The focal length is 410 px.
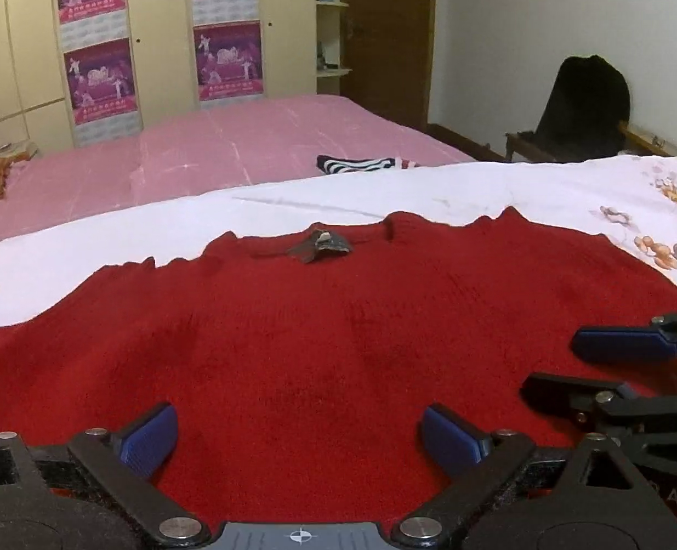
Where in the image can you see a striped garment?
(356, 164)

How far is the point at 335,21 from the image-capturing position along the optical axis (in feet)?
8.948

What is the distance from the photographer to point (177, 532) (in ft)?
0.184

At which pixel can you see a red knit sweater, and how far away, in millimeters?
(301, 349), 177 millimeters

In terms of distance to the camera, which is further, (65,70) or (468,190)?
(65,70)

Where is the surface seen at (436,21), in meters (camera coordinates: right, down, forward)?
(0.889, -2.221, 3.077)

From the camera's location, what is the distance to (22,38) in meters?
1.544

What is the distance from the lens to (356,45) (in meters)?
2.919

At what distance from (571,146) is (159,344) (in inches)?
103.07

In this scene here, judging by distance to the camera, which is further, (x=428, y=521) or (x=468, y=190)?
(x=468, y=190)

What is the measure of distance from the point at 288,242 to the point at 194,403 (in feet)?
0.492

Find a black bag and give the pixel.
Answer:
[581,113]

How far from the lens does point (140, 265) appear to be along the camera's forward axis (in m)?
0.241

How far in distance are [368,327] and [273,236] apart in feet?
0.428

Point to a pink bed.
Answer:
(246, 152)

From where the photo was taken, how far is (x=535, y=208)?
0.366 metres

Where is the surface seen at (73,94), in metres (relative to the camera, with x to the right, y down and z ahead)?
(-1.496, -1.098, 1.892)

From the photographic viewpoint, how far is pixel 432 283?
23.0cm

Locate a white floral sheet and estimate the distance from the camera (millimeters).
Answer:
(27,272), 252 millimeters

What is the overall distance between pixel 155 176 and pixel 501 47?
2.693m

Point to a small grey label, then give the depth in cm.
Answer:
[320,248], 26.9 cm

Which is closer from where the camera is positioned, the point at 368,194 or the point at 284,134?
the point at 368,194

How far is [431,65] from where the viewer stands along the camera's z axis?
327.6 centimetres
